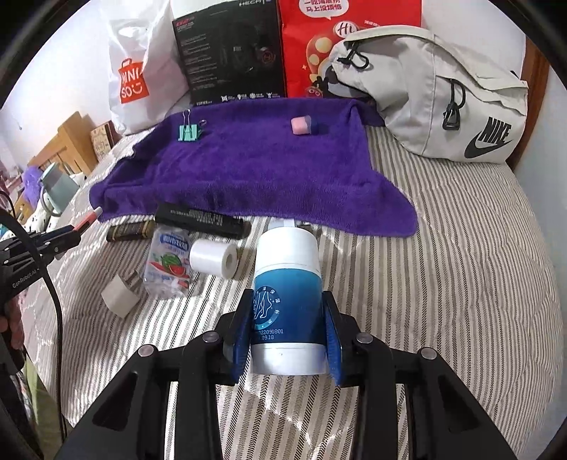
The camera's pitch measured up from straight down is 36°.
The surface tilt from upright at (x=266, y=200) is 5°.
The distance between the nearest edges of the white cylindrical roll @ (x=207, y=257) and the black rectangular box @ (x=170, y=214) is 1.5cm.
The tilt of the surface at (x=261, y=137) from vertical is 89°.
